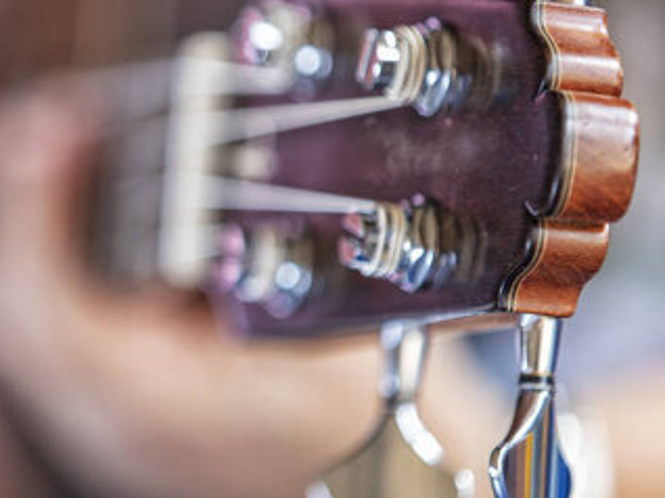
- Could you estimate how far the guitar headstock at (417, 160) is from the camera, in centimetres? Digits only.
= 60
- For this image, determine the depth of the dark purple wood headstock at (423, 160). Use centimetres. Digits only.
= 60
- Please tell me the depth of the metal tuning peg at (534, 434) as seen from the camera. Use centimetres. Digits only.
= 53
